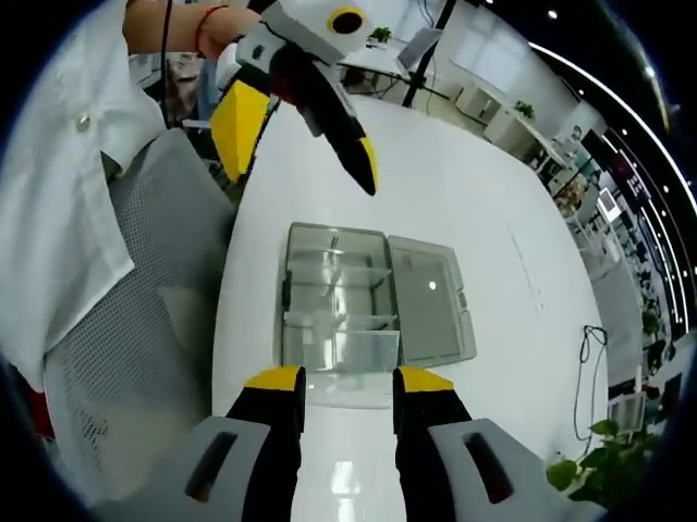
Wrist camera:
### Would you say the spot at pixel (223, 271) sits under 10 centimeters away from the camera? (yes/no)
No

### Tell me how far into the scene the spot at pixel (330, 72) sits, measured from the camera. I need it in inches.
5.8 inches

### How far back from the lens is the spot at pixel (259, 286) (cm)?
25.8 centimeters

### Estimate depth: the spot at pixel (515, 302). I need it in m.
0.352 meters

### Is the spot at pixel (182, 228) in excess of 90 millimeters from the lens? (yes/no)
Yes

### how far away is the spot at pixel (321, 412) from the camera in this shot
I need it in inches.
8.2 inches

